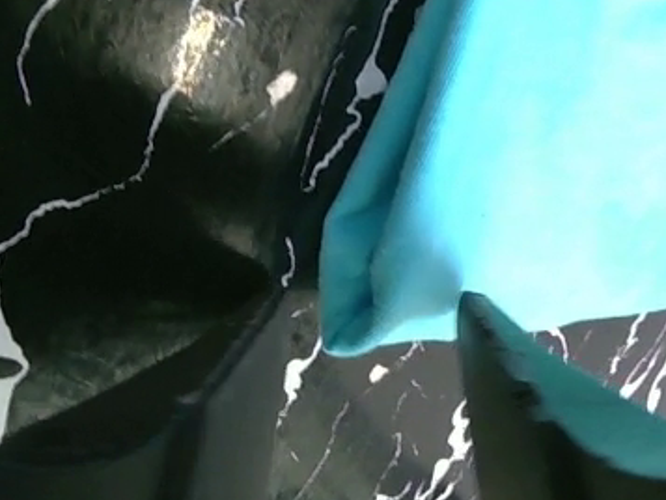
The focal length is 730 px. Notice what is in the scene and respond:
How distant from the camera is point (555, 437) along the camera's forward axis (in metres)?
0.076

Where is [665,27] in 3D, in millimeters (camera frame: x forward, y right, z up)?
(177, 84, 57)

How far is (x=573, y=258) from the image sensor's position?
0.202m

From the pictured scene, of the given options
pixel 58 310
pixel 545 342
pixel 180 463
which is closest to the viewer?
pixel 180 463

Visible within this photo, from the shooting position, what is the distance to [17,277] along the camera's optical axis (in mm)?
115

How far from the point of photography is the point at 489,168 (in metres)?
0.159

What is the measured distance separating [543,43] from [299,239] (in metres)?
0.066

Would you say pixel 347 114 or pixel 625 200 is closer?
pixel 347 114

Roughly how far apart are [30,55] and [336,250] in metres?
0.070

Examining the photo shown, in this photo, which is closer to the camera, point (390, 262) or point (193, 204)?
point (193, 204)

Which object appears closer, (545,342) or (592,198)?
(592,198)

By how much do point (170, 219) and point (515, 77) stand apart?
7.7 cm

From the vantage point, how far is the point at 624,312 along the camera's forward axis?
242 mm

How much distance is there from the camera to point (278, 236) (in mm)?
145

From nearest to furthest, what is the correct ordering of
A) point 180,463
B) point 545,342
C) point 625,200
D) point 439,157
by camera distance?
1. point 180,463
2. point 439,157
3. point 625,200
4. point 545,342

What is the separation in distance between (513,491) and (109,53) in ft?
0.267

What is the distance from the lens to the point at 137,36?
107 mm

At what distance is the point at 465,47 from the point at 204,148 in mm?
53

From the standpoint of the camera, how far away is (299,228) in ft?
0.484

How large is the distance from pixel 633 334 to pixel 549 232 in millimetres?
139

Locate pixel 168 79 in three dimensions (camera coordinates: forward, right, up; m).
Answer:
(0.114, -0.025, 0.027)

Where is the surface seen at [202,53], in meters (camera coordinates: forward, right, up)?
(0.115, -0.021, 0.031)

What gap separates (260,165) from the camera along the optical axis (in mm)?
133
